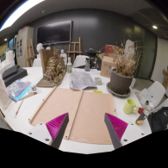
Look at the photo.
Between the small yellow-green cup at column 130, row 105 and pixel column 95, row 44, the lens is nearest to the small yellow-green cup at column 130, row 105.
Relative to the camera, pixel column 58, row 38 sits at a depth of 2.2 m.
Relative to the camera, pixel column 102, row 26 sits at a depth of 2.0 m.
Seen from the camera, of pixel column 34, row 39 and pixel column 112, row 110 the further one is pixel column 34, row 39.
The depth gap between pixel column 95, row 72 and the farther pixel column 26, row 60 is 0.8 m.
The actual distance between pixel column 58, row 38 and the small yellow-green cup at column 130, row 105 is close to 2.8 m.
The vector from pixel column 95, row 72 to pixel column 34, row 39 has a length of 3.0 m.
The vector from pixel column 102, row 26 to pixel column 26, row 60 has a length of 2.9 m.
